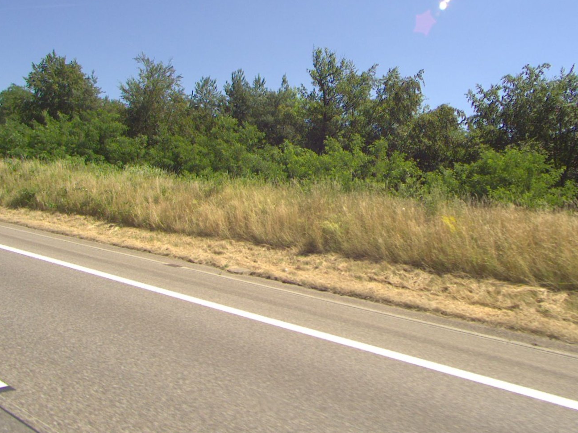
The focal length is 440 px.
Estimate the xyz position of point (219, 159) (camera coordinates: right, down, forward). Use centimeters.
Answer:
(-511, -404, 3317)

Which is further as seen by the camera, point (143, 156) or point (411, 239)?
point (143, 156)

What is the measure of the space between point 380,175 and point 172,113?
99.1ft

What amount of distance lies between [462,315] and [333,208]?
6.59m

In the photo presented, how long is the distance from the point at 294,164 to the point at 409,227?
14.1 metres

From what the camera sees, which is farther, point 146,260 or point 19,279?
point 146,260

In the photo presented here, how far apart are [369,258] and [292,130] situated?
3144 centimetres

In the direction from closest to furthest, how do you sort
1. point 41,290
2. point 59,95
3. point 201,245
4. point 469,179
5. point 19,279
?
point 41,290 → point 19,279 → point 201,245 → point 469,179 → point 59,95

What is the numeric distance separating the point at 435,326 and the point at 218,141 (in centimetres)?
3287

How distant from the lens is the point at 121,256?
1280cm

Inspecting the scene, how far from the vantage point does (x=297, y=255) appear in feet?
43.6

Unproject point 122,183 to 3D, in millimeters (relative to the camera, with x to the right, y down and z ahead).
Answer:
(-7721, -1460, 20874)

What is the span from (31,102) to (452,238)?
59617mm

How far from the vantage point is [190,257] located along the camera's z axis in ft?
43.3

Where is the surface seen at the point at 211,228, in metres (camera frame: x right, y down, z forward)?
(-2.72, 0.40, 15.73)

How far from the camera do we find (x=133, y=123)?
48456 mm

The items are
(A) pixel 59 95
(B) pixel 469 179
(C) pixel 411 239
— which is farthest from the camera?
(A) pixel 59 95

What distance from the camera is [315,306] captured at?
867 centimetres

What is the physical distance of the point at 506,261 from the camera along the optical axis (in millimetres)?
10744

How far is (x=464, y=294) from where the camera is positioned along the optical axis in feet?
32.9

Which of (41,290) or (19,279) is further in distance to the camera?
(19,279)

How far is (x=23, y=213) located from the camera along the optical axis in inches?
842

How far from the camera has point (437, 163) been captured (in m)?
33.3
